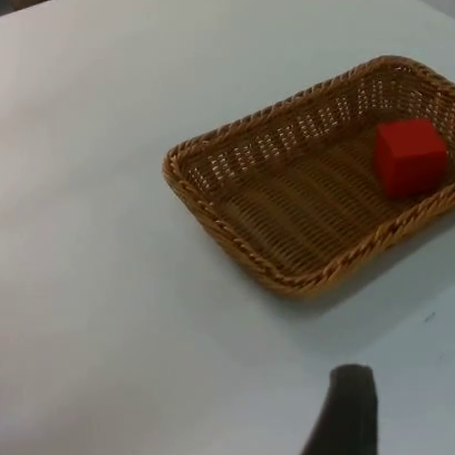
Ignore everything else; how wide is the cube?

2.8 inches.

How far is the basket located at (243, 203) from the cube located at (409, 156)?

6.2 inches.

